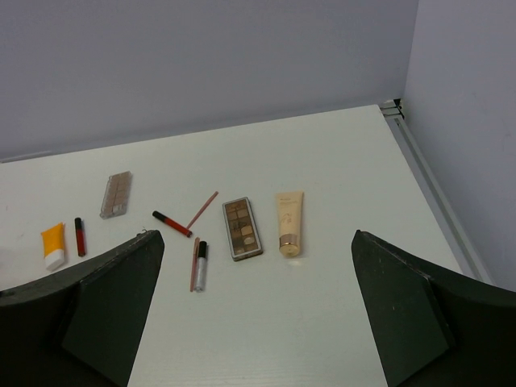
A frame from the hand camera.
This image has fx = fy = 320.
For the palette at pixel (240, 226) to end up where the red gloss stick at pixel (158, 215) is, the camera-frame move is 16.3 cm left, 1.5 cm up and 5.2 cm forward.
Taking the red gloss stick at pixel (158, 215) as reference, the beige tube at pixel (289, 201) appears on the right side in the photo.
